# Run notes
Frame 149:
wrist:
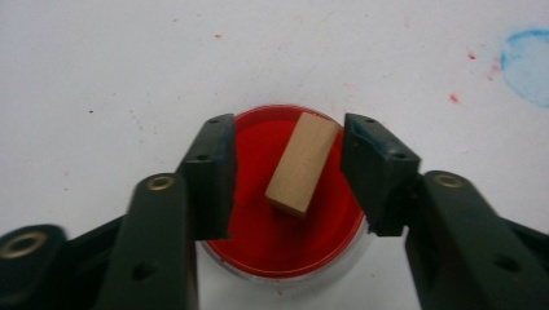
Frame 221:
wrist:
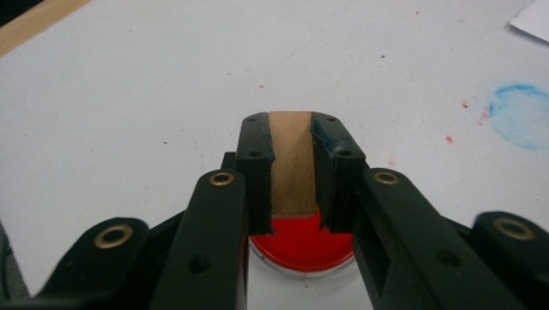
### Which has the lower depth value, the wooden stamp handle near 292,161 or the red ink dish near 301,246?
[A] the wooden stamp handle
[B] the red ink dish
[A] the wooden stamp handle

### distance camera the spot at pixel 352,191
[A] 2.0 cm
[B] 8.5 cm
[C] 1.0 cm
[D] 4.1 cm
[B] 8.5 cm

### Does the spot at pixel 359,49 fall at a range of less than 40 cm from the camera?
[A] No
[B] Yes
[B] Yes

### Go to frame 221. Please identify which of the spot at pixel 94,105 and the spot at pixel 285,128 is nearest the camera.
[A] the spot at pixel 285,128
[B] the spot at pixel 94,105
[A] the spot at pixel 285,128

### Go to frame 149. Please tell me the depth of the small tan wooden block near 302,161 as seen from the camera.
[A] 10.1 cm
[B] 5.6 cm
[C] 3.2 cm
[A] 10.1 cm

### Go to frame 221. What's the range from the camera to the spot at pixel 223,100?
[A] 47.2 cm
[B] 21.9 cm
[B] 21.9 cm

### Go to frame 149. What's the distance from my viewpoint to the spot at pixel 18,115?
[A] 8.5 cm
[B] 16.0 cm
[B] 16.0 cm

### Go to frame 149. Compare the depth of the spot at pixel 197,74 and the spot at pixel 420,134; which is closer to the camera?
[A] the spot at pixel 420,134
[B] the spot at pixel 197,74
[A] the spot at pixel 420,134

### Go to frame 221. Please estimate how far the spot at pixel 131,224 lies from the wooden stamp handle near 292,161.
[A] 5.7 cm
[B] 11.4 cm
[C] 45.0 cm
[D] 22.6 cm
[A] 5.7 cm

